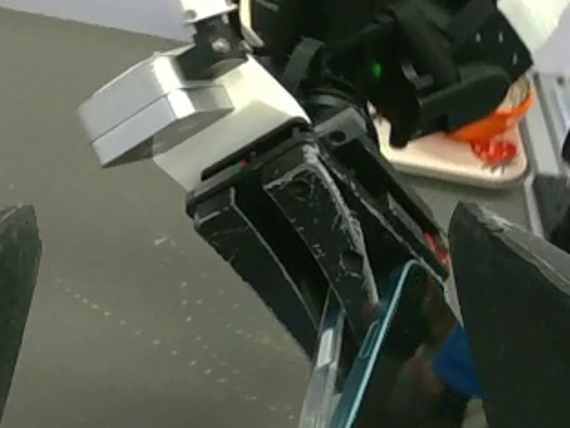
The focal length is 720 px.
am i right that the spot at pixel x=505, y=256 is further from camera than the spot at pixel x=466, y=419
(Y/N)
N.
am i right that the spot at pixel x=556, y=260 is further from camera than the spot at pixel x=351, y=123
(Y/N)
N.
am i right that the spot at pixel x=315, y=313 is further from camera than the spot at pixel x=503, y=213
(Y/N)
N.
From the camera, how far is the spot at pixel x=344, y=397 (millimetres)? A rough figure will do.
Around 227 mm.
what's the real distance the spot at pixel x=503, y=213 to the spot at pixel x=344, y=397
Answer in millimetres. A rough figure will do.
Looks like 484 mm.
